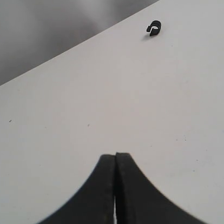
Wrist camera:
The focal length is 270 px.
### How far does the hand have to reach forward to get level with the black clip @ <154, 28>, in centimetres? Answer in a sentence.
Projected onto the approach axis, the distance from the fingertips to the black clip @ <154, 28> comes to 43.7 cm.

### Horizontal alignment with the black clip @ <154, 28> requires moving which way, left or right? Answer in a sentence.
Relative to the gripper, the black clip @ <154, 28> is on the right.

